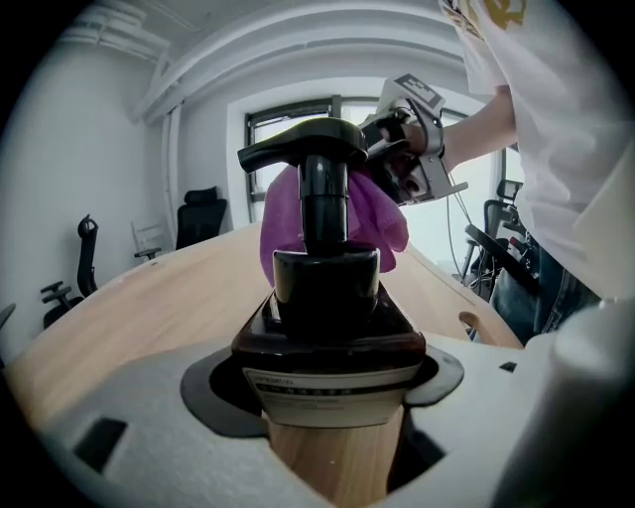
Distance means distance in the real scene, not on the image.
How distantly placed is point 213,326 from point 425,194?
11.37 inches

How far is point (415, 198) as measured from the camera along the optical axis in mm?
171

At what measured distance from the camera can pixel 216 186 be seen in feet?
3.865

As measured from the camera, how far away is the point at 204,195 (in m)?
1.132

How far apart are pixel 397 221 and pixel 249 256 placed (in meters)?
0.313

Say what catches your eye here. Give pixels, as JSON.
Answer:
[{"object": "black pump", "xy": [324, 297]}]

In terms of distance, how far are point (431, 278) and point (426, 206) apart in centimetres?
127.1

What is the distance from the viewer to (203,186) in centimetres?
120.0

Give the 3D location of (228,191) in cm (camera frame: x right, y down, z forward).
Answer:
(-86.4, -56.8, 117.8)

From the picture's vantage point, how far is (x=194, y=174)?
116.5 centimetres

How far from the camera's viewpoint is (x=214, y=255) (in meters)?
0.332

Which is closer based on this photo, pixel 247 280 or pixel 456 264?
pixel 247 280

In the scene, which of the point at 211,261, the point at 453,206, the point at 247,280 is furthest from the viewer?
the point at 453,206

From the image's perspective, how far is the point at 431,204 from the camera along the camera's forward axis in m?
1.159

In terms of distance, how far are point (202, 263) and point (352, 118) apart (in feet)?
5.086

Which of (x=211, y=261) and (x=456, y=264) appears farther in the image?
(x=456, y=264)

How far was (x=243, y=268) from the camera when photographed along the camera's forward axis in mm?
274

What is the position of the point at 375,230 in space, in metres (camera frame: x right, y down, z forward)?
(0.053, -0.024, 0.149)
